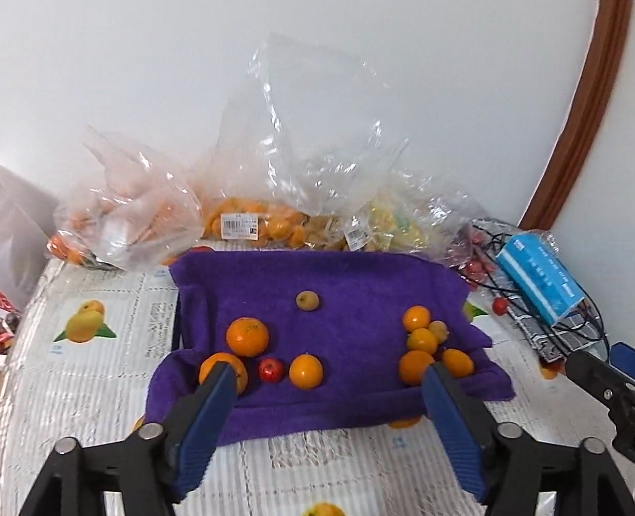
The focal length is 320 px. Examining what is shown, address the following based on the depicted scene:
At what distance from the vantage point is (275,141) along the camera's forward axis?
0.842 feet

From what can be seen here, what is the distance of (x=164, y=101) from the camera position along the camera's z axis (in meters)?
0.402

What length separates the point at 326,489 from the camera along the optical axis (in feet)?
0.718

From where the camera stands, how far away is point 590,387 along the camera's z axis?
0.109 metres

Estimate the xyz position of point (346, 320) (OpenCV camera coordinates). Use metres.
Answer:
(0.033, 0.073, 0.366)

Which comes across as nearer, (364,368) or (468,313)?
(364,368)

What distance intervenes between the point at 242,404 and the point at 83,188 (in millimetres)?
320

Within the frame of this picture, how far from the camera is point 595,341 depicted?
1.263 ft

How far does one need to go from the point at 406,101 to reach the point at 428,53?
93 mm

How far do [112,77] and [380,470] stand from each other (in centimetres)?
60.5

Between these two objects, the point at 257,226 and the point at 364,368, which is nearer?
the point at 364,368

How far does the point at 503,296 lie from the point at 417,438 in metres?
0.275

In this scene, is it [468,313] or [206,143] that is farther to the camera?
[206,143]

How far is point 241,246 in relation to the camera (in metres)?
0.444

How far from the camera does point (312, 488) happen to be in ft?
0.716

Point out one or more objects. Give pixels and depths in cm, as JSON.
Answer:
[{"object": "small red fruit", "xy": [270, 369], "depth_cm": 28.3}, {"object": "small brownish fruit", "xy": [307, 301], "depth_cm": 36.5}, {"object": "purple towel", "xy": [335, 338], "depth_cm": 34.4}, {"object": "blue tissue pack", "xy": [542, 281], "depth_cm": 40.4}]

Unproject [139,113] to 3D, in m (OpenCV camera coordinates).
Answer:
(-0.273, -0.227, 0.402)

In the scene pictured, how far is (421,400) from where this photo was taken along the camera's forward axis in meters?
0.269
